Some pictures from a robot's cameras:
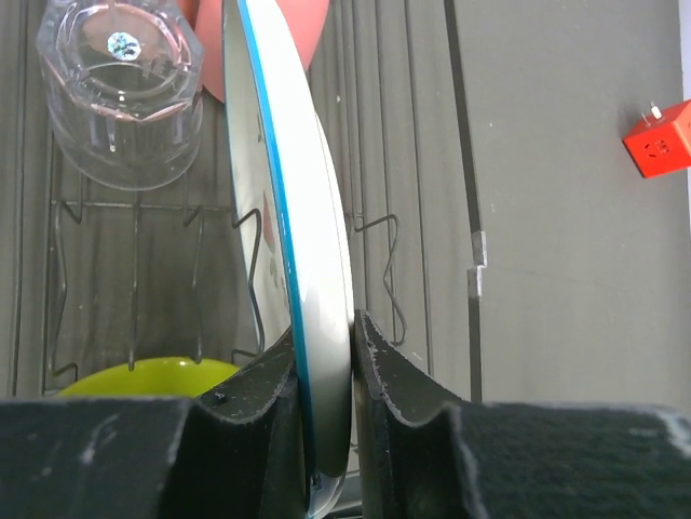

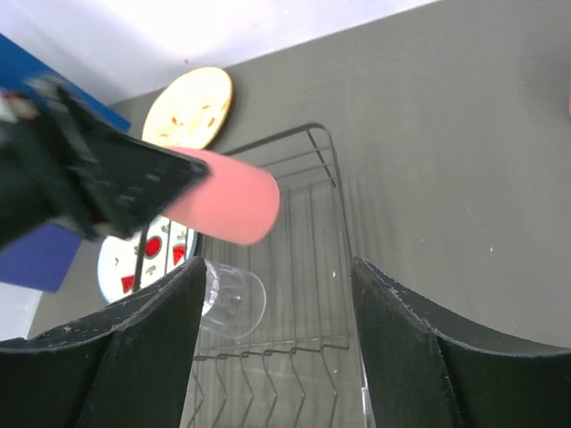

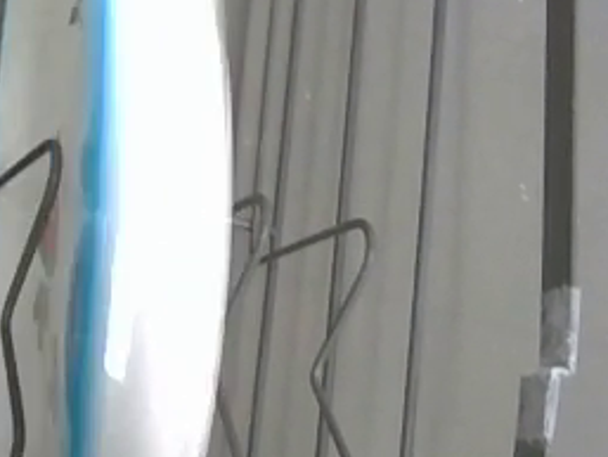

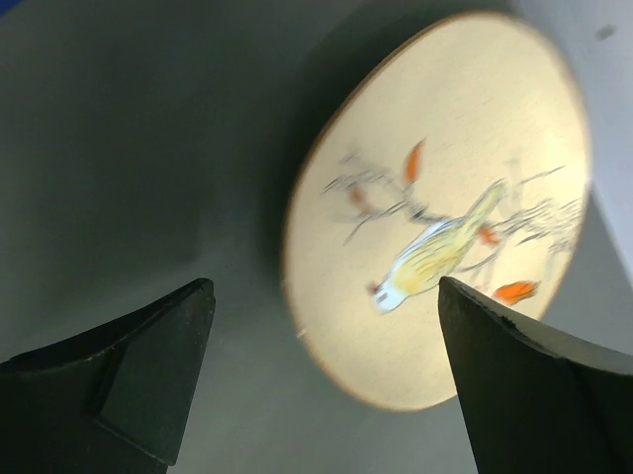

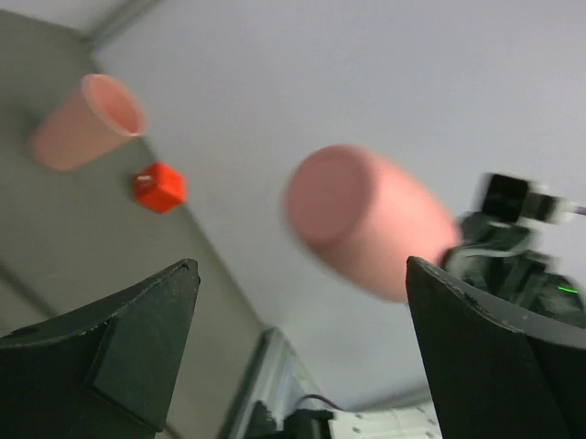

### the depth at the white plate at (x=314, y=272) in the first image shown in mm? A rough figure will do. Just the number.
93

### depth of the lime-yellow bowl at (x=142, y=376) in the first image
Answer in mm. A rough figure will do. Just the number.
243

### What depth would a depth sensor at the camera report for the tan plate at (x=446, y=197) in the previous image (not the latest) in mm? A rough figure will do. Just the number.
206

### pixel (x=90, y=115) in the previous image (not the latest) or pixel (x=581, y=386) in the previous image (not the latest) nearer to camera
pixel (x=581, y=386) in the previous image (not the latest)

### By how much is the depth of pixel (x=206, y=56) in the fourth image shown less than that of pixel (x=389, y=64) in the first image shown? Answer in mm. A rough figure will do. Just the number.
244

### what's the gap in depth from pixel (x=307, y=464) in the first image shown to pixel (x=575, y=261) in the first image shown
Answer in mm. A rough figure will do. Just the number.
362

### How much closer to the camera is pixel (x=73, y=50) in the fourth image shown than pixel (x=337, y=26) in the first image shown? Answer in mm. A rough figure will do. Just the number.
243

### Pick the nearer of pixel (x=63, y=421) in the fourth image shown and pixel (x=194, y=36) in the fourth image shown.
pixel (x=63, y=421) in the fourth image shown

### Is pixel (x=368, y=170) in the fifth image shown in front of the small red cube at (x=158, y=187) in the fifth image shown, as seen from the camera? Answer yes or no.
yes

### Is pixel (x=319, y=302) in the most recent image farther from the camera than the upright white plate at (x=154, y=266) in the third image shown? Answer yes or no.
yes

